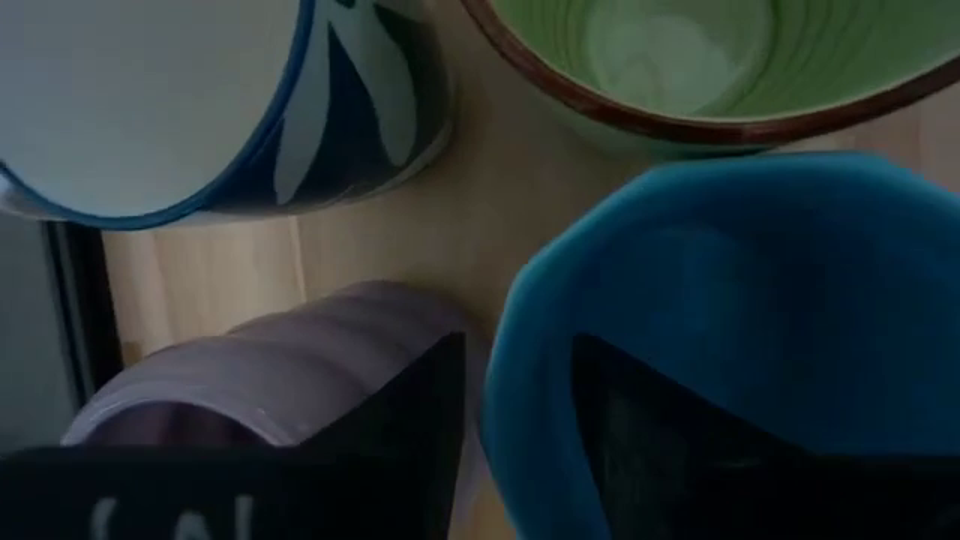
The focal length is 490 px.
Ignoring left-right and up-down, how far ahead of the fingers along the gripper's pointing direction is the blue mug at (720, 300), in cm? 4.6 centimeters
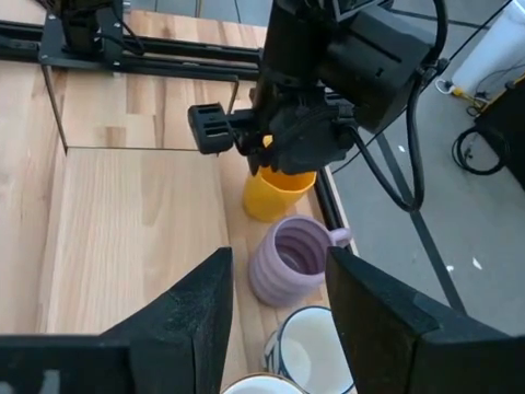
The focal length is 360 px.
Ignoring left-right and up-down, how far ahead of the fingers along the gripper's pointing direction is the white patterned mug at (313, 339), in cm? 22.1 centimeters
